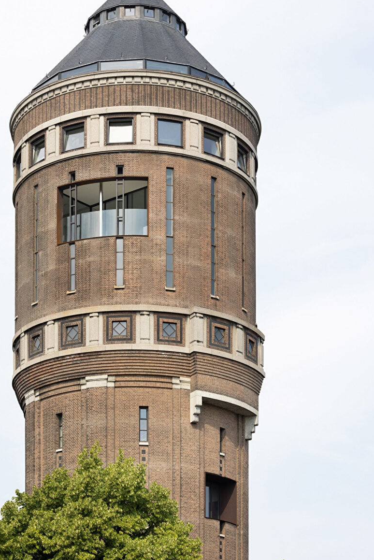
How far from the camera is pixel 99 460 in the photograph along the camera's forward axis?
66.7 metres

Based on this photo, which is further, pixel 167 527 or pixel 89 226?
pixel 89 226

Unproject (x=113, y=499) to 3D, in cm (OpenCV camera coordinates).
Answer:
(-306, 918, 6465)

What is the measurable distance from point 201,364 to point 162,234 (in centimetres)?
692

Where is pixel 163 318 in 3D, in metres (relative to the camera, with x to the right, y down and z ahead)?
(-1.19, 1.93, 77.13)

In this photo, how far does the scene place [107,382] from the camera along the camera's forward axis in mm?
76251

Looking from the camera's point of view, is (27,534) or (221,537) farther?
(221,537)

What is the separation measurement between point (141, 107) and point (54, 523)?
83.2ft

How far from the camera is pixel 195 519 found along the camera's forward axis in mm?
75817

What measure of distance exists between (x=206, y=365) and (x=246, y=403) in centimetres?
359

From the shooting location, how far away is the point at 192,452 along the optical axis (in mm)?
76424

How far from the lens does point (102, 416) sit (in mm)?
75945

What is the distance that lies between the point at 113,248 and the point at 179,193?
4519mm

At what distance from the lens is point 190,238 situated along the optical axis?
78.7 meters

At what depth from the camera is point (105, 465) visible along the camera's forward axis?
7527cm

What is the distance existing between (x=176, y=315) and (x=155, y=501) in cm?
1309

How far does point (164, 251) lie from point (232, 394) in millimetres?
8025

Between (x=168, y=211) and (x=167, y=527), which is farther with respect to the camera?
(x=168, y=211)

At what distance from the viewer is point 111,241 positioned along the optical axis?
77.8 metres

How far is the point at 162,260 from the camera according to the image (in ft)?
256

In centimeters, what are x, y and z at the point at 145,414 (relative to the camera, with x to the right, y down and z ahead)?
(-204, 666, 7634)
